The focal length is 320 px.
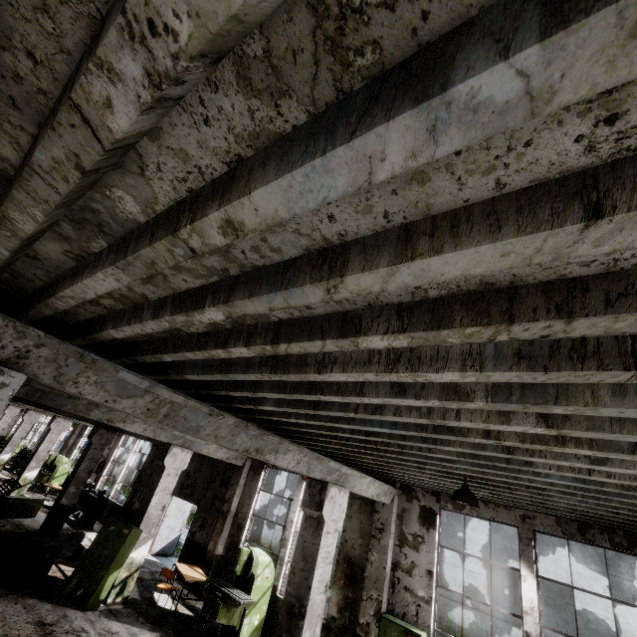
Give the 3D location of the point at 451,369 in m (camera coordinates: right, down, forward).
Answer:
(0.84, 0.32, 2.01)

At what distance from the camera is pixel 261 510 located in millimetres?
22500

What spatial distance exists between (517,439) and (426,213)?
2.69 m

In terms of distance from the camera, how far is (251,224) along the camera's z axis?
1.29 meters

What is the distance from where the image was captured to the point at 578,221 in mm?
941

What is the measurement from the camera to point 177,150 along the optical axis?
127 cm

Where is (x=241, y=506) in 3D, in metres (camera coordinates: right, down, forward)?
(-2.75, 6.70, 11.37)

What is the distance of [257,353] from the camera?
8.48ft

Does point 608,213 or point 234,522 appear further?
point 234,522

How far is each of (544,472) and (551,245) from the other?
147 inches

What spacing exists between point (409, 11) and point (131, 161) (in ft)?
3.93

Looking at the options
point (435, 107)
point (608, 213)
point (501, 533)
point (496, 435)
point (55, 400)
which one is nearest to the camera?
point (435, 107)

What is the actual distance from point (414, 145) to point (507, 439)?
3054mm

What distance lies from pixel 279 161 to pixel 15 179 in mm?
1374

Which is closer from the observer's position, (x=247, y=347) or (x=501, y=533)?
(x=247, y=347)

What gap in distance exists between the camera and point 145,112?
1.00m

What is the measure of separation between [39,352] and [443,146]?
151 inches

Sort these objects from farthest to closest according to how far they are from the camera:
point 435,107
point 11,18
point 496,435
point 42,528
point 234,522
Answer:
point 42,528 > point 234,522 > point 496,435 > point 11,18 > point 435,107

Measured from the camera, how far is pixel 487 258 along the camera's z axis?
1.14m

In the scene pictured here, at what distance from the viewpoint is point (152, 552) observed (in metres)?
13.2

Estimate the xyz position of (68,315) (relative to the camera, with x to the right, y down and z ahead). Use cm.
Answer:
(-275, -4, 350)

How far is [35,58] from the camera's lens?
1086 millimetres

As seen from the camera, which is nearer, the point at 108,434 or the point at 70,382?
the point at 70,382
